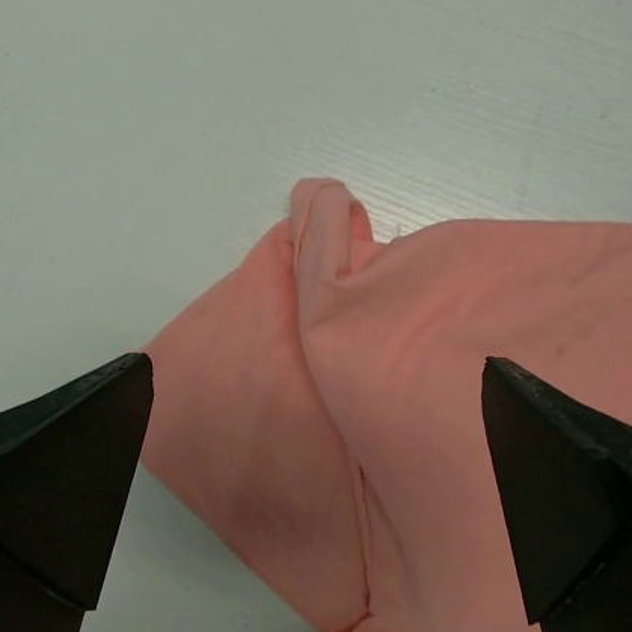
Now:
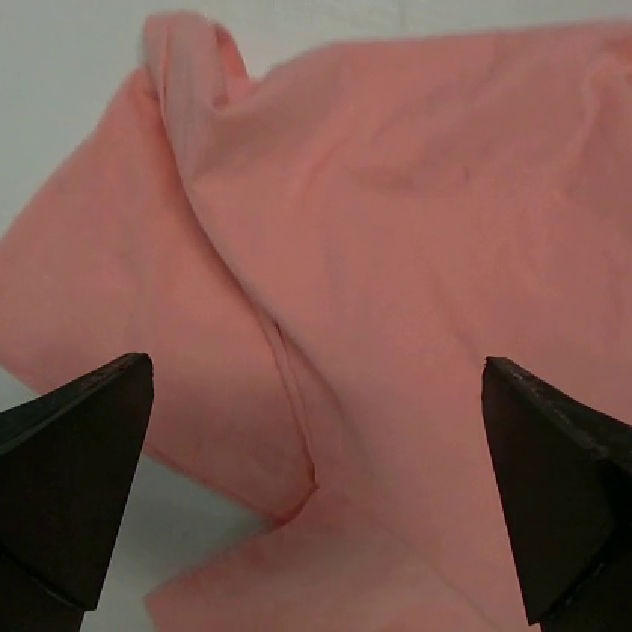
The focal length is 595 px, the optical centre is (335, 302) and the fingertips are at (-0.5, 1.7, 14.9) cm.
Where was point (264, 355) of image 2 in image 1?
[344, 487]
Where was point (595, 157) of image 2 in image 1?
out of view
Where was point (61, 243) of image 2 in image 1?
[193, 356]
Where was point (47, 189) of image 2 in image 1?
[191, 310]
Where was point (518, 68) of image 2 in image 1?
[626, 260]
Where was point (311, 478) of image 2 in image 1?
[365, 605]
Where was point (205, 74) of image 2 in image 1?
[337, 233]
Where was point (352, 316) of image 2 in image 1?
[428, 468]
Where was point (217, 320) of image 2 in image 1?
[309, 448]
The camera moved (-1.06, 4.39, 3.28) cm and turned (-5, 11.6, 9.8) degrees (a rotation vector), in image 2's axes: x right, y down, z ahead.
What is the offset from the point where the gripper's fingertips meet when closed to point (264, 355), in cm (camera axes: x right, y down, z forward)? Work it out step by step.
In image 1: (344, 487)
Lens distortion: small
Corrected for the turn = (344, 487) rotated by (5, -11.6, -9.8) degrees = (251, 439)
Parallax in y = 439 - 355 = 84 px
Pixels from centre = 439 - 302 = 137 px
Depth = (focal length * move down - pixels from centre * move ahead) / parallax = (595 * 4.39 - 137 * 3.28) / 84 = (2612.05 - 449.36) / 84 = 2162.69 / 84 = 25.7 cm
Right of the camera = (x - centre x) * depth / focal length = (264 - 335) * 25.7 / 595 = -3.1 cm
Down from the camera = (y - centre y) * depth / focal length = (355 - 302) * 25.7 / 595 = 2.3 cm
From the fingertips = (right, down, depth) - fingertips = (-3.1, 2.3, 25.7) - (-0.5, 1.7, 14.9) = (-2.6, 0.6, 10.8) cm
Would closing now pinch that exact spot? no
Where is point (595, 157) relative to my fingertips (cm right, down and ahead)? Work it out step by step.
In image 1: out of view, so can't triangulate
Depth: about 28.4 cm
Right of the camera = (x - centre x) * depth / focal length = (595 - 335) * 28.4 / 595 = 12.4 cm
Down from the camera = (y - centre y) * depth / focal length = (157 - 302) * 28.4 / 595 = -6.9 cm
From the fingertips = (right, down, depth) - fingertips = (12.4, -6.9, 28.4) - (-0.5, 1.7, 14.9) = (12.9, -8.6, 13.5) cm
Would closing now pinch that exact spot? no
